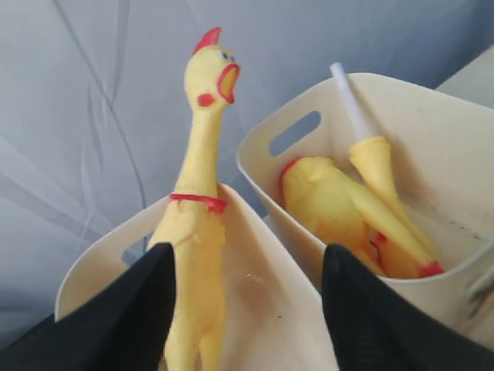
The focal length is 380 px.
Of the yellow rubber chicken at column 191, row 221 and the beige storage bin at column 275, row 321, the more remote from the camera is the beige storage bin.
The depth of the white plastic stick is 41.1cm.
